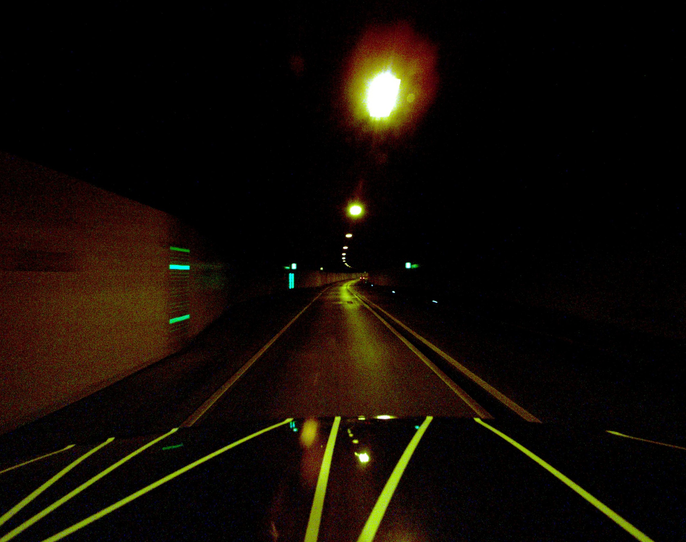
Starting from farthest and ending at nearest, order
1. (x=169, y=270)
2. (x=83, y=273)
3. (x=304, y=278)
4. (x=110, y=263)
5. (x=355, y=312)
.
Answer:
(x=304, y=278) > (x=355, y=312) > (x=169, y=270) > (x=110, y=263) > (x=83, y=273)

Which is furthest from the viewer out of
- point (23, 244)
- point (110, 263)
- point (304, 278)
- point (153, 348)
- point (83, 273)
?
point (304, 278)

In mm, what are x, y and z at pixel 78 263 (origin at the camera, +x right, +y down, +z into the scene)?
(-3135, -84, 3186)

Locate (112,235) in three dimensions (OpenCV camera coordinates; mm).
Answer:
(-3135, -484, 3672)

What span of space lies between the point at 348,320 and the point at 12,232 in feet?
28.7

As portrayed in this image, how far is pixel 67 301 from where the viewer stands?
9.92 ft

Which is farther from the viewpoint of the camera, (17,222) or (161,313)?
(161,313)

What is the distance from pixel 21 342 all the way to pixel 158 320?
1999mm

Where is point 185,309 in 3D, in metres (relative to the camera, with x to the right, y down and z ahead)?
(-3.34, 0.82, 5.72)

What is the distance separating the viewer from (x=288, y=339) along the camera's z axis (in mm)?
7384

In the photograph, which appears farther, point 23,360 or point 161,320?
point 161,320

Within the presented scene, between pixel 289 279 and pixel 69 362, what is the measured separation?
2775cm

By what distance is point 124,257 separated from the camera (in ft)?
12.7

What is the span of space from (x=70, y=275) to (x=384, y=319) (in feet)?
28.9

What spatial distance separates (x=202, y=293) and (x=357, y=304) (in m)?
9.62

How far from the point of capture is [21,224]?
8.62 feet

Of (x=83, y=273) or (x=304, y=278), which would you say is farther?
(x=304, y=278)

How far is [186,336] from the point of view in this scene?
5743 mm

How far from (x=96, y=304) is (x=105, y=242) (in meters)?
0.81

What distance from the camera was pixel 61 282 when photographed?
9.77 ft

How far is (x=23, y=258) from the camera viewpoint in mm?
2605

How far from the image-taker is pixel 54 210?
9.61 feet

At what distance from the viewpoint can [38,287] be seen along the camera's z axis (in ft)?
8.97
